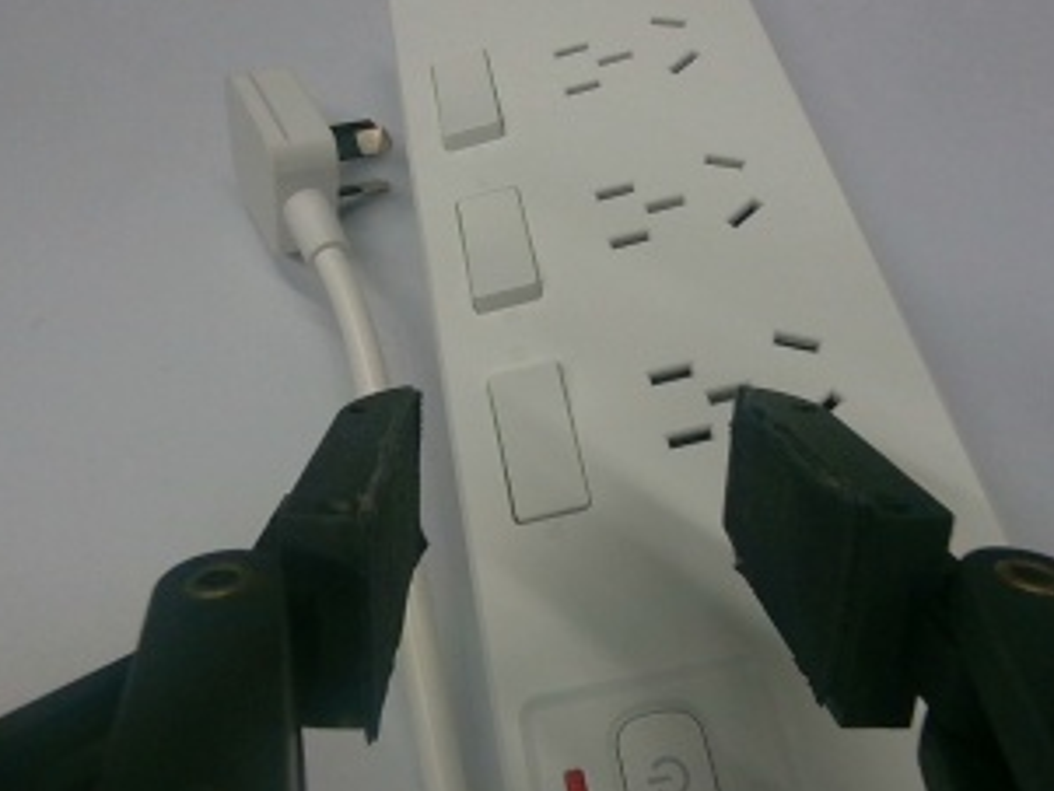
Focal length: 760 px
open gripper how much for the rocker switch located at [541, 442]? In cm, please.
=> 1.4 cm
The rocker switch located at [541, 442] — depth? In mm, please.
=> 138 mm
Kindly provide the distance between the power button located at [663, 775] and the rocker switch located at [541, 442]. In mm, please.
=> 57 mm
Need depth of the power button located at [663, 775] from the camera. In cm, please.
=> 11.0 cm
